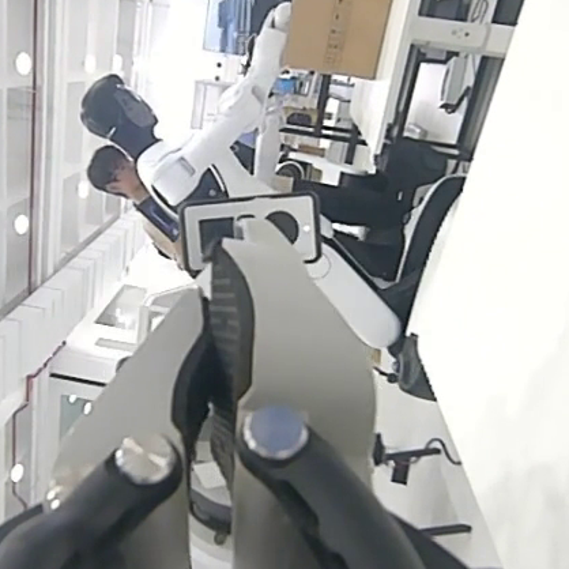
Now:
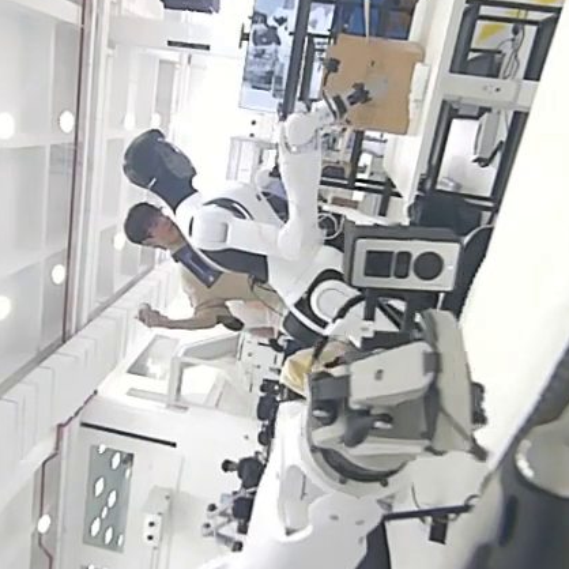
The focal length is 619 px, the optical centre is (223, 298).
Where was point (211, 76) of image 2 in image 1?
[175, 15]
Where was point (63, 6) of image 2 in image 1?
out of view
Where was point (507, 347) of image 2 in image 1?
[469, 316]
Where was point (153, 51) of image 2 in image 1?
out of view
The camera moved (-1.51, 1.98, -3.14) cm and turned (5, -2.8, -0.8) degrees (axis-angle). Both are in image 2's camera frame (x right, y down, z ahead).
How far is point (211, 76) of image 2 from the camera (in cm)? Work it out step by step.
Same point in image 1: (175, 15)
Lens distortion: small
Corrected for the turn = (175, 15) rotated by (-5, 2.8, 0.8) degrees = (210, 78)
Shift in y = 78 - 76 = 2 px, too small to triangulate
Depth by eye ≈ 554.9 cm
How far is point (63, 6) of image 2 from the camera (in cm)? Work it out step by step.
Same point in image 1: out of view, so can't triangulate
Depth by eye ≈ 538.9 cm
